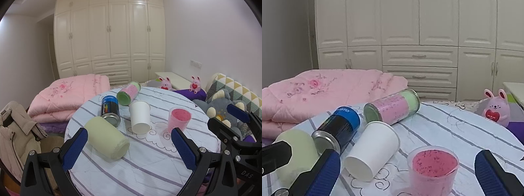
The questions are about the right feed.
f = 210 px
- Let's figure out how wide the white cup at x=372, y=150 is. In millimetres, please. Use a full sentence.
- A gripper closing on the white cup at x=372, y=150 needs an opening of about 58mm.
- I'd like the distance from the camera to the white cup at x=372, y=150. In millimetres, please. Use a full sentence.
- Measured from the camera, the white cup at x=372, y=150 is 300mm away.
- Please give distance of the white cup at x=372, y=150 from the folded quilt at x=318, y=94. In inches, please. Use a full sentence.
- Taking depth into account, the white cup at x=372, y=150 and the folded quilt at x=318, y=94 are 37.7in apart.
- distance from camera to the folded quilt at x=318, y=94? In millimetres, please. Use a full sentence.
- The folded quilt at x=318, y=94 sits 1129mm from the camera.
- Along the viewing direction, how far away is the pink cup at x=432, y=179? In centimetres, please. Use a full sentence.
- The estimated depth of the pink cup at x=432, y=179 from the camera is 22.1cm.
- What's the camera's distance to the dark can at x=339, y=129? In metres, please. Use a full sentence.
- The range from the camera to the dark can at x=339, y=129 is 0.359m.
